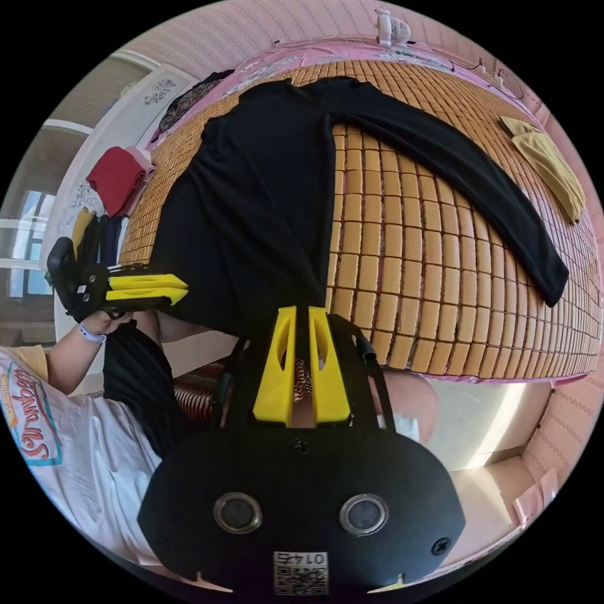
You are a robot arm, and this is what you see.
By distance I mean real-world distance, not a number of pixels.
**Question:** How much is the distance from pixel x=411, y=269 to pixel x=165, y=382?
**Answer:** My estimate is 52.6 cm.

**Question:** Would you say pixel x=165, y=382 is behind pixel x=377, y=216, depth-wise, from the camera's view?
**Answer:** yep

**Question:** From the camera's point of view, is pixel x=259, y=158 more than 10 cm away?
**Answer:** yep

